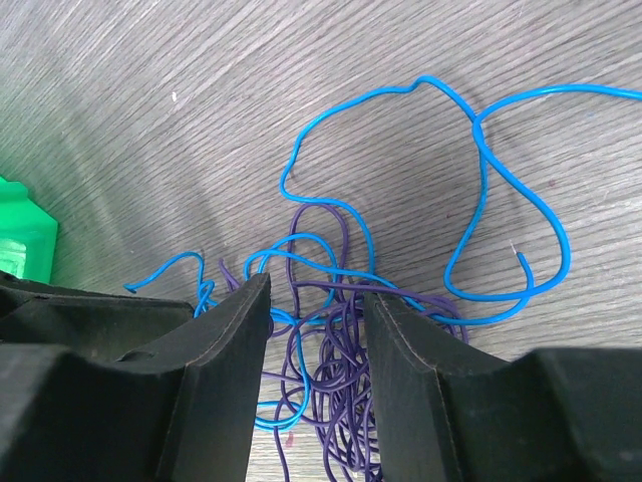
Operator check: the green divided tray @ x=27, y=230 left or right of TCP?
Left.
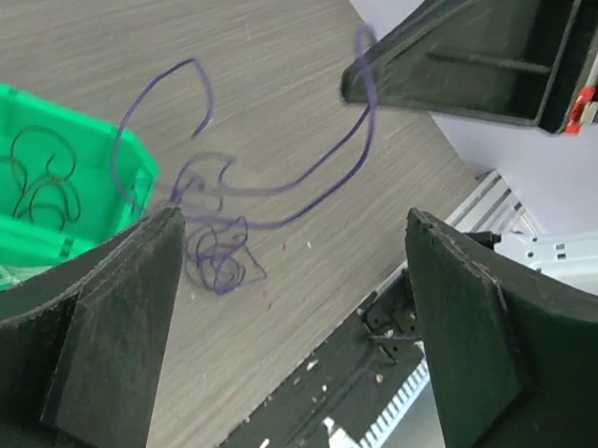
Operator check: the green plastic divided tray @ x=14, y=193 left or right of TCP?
Left.
